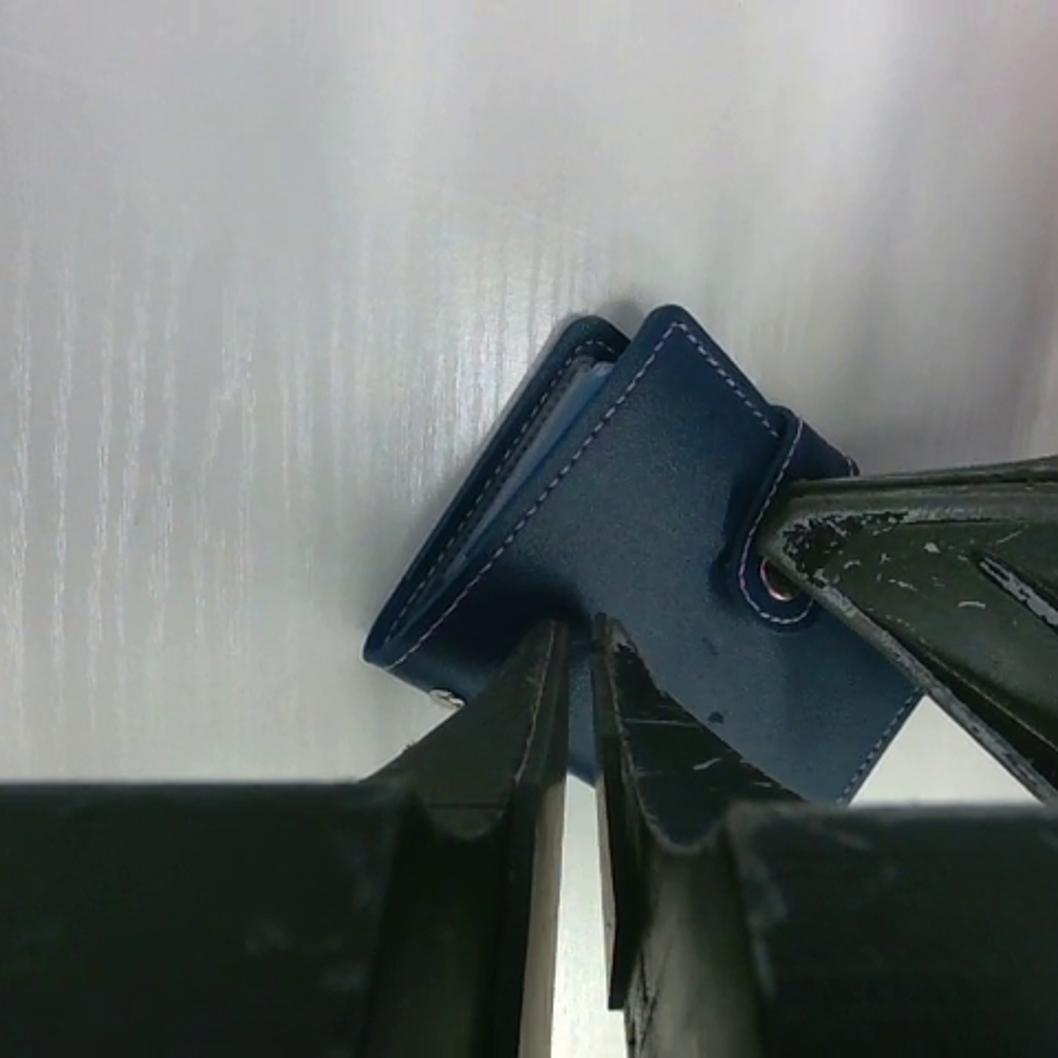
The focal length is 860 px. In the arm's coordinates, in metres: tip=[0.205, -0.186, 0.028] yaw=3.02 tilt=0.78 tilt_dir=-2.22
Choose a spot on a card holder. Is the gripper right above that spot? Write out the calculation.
Card holder: at (618, 494)
Spot straight below the gripper: (540, 614)
Offset right in the image ≈ 0.008 m
Offset up in the image ≈ 0.024 m
Image right, in the arm's axes = (cos(yaw), sin(yaw)) = (cos(3.02), sin(3.02)) = (-0.993, 0.121)
Image up, in the arm's axes = (-sin(yaw), cos(yaw)) = (-0.121, -0.993)
Move = offset right · image right + offset up · image up = 0.008 · (-0.993, 0.121) + 0.024 · (-0.121, -0.993) = (-0.011, -0.023) m
Goal = tip + move = (0.205, -0.186) + (-0.011, -0.023) = (0.194, -0.209) m
Distance to move = √((-0.011)² + (-0.023)²) = 0.025 m
Lined up (within 0.02 m)? 0.025 ≥ 0.02, so no
